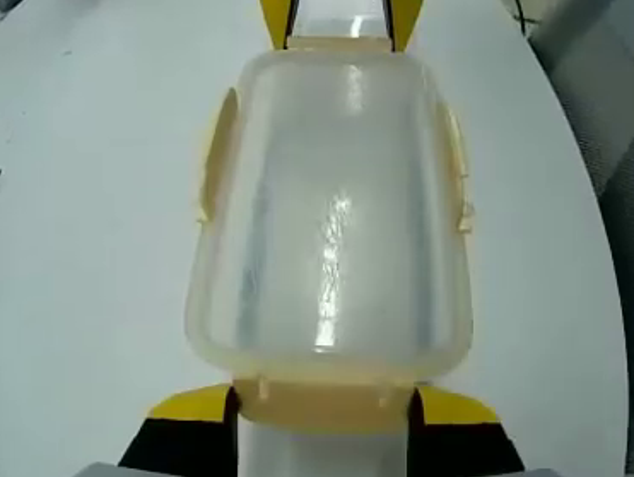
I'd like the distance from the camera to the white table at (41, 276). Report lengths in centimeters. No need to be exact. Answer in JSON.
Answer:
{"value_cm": 23}
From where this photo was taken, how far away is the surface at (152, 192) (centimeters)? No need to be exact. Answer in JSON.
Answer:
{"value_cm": 25}
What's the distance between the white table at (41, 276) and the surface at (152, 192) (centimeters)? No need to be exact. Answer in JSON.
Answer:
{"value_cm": 12}
